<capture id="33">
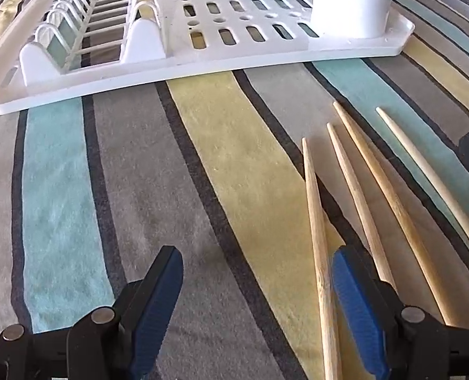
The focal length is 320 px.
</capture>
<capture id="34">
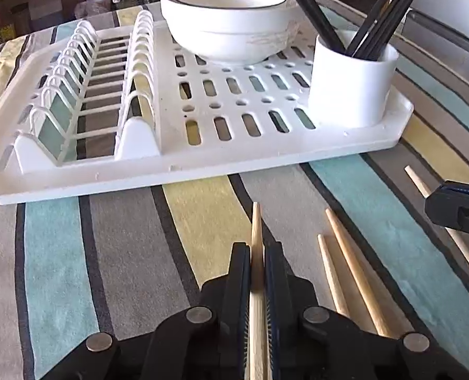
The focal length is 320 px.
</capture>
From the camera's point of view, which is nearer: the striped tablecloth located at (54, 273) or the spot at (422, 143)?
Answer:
The striped tablecloth located at (54, 273).
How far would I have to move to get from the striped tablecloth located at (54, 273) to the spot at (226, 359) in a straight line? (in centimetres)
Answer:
Around 14.4 cm.
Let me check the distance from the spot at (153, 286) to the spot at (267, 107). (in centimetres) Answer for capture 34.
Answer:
Around 17.4 cm.
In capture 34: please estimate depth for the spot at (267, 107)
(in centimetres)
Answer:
Around 26.7 cm.
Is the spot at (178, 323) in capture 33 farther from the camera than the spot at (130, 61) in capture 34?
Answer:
No.
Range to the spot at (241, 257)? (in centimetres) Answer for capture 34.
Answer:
Around 11.0 cm.
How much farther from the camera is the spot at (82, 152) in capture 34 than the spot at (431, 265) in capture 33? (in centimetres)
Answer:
10.5 cm.
